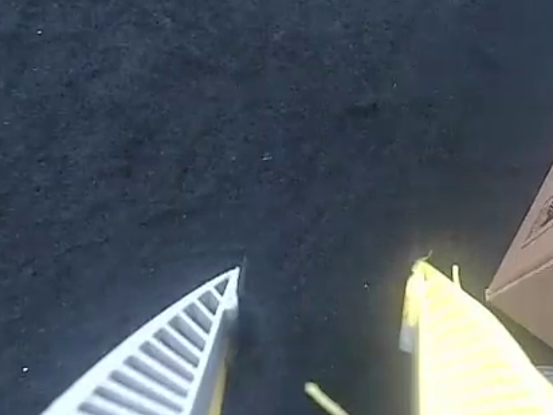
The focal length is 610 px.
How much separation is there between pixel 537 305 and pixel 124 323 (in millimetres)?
128

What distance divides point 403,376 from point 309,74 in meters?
0.124

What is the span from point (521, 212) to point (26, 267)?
0.581ft

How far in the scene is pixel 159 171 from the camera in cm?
21.5

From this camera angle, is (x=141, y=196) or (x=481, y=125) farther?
(x=481, y=125)

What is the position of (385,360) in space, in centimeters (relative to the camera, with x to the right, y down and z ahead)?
(3.5, 5.0, 19.7)

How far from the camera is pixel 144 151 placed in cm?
21.8

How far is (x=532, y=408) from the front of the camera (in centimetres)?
8.9

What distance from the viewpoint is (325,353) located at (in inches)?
7.64

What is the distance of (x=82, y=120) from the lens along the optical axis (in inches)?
8.63

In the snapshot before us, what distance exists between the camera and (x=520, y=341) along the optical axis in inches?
8.01

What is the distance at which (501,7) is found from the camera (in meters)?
0.287

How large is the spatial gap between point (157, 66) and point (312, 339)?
119mm

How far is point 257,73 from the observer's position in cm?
24.3

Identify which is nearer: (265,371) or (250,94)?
(265,371)

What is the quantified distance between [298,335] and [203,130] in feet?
0.272

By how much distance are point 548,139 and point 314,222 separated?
114 mm

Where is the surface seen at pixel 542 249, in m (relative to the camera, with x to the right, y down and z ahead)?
(0.081, 0.013, 0.183)

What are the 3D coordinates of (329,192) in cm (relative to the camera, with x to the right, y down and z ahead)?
(1.9, -0.5, 22.3)

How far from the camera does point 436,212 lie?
8.93 inches

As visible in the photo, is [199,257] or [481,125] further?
[481,125]
